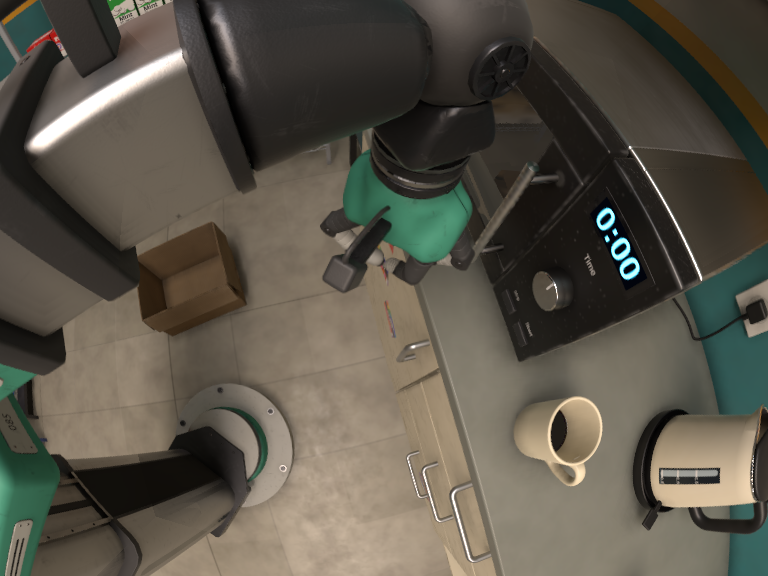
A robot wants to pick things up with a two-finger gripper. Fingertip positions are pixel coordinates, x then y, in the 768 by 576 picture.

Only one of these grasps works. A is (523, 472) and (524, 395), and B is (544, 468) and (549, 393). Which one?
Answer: B

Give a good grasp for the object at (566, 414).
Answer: [[557, 467], [564, 394]]

